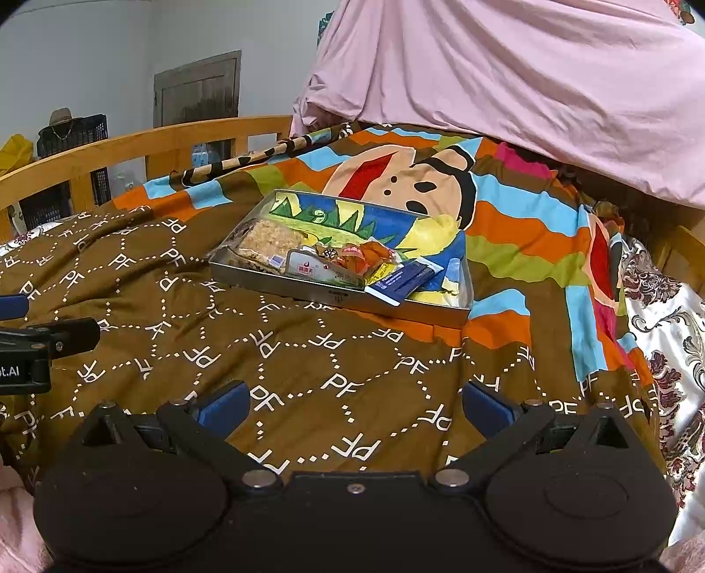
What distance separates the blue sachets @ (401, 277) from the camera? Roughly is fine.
0.43m.
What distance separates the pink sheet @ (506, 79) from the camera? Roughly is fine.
0.64m.
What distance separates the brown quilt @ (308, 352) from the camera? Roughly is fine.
0.34m.
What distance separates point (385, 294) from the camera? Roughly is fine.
0.39m.
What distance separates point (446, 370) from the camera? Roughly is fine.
0.34m.
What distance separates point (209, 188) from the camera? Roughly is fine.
0.51m.
